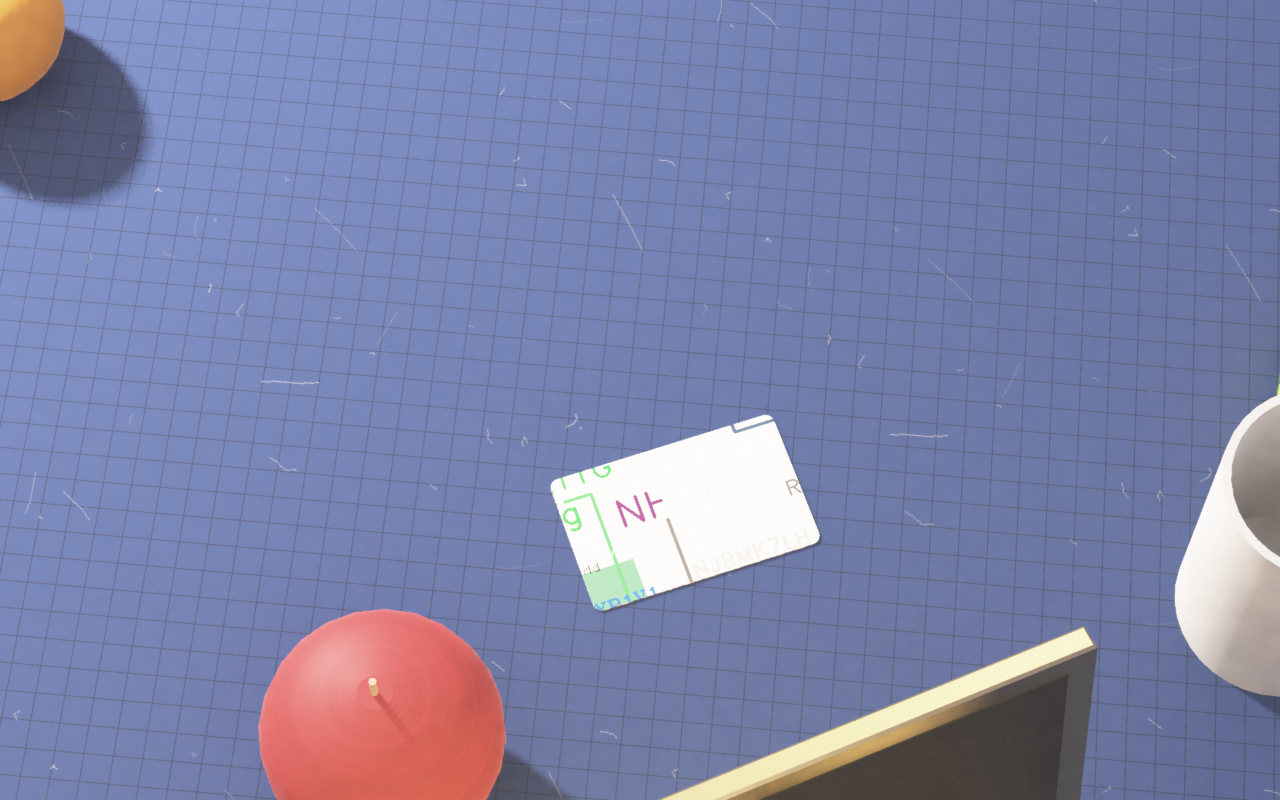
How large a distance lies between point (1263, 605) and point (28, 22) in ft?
1.642

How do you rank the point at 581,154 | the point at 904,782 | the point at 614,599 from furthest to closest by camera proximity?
the point at 581,154 → the point at 614,599 → the point at 904,782

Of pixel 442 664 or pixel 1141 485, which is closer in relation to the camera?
pixel 442 664

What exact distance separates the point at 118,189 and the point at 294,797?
0.916 feet

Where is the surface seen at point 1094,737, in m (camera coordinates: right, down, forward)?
(0.160, 0.118, 1.144)

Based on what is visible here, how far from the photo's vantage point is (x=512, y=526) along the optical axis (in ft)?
3.868

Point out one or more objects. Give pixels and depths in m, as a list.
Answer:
- card (684, 512): 1.181 m

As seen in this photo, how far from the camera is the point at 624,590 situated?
3.829 ft

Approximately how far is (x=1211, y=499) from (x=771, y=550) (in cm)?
16.6

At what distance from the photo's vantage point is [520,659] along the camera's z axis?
115.6 cm

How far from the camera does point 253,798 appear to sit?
1.134 m

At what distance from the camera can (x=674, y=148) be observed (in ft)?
4.095

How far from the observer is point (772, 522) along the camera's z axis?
117.9 centimetres

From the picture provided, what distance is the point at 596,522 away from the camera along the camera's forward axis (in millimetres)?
1179

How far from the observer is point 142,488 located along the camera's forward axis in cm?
118.5

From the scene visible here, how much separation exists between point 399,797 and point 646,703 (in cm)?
11.8

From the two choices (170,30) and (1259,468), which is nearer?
(1259,468)

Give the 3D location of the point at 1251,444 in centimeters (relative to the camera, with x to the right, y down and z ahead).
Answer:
(20.8, 1.5, 110.7)
